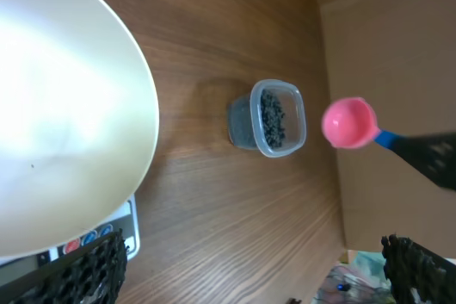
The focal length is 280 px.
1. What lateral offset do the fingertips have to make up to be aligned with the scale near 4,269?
left: 18.3 centimeters
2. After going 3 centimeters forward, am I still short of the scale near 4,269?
yes
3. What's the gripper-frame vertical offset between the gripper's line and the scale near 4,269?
down: 9.2 centimeters
